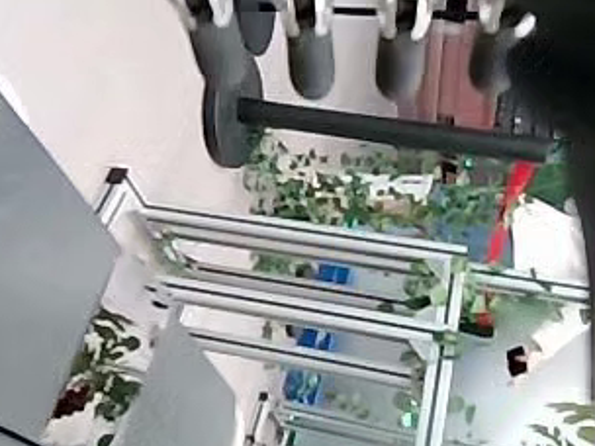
### Camera-to-spot at x=584, y=59 range? Answer in a sentence.
In camera coordinates, the spot at x=584, y=59 has a depth of 58 millimeters.

### Camera-to-spot at x=533, y=49 range? Answer in a sentence.
In camera coordinates, the spot at x=533, y=49 has a depth of 65 millimeters.

### Camera-to-spot at x=75, y=358 range? Answer in a sentence.
In camera coordinates, the spot at x=75, y=358 has a depth of 387 millimeters.

### Camera-to-spot at x=151, y=186 range? Answer in a sentence.
In camera coordinates, the spot at x=151, y=186 has a depth of 1179 millimeters.

### Camera-to-spot at x=529, y=34 range? Answer in a sentence.
In camera coordinates, the spot at x=529, y=34 has a depth of 66 millimeters.

### Camera-to-spot at x=570, y=85 range? Answer in a sentence.
In camera coordinates, the spot at x=570, y=85 has a depth of 61 millimeters.

